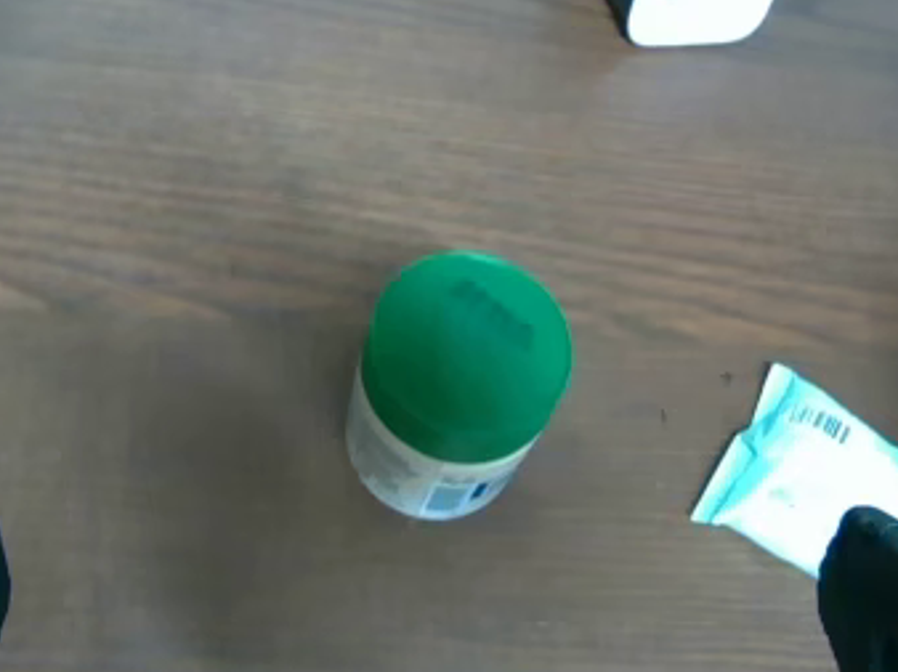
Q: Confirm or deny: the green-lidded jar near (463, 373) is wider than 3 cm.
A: yep
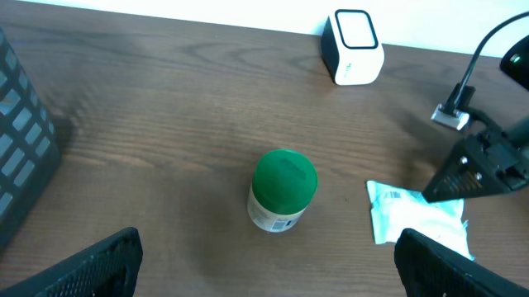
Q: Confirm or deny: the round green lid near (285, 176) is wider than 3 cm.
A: yep
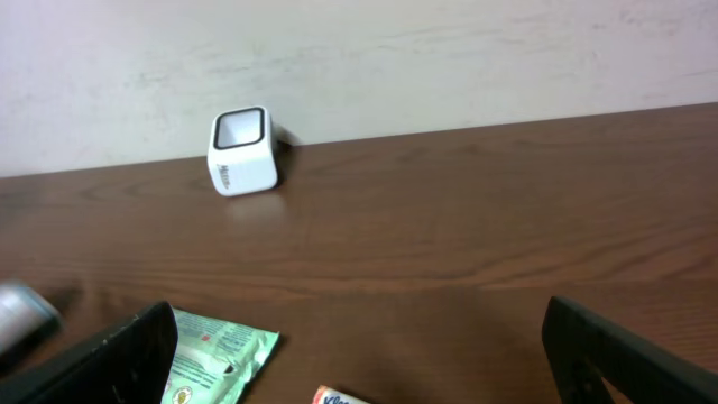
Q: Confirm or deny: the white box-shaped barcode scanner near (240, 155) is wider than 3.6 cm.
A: yep
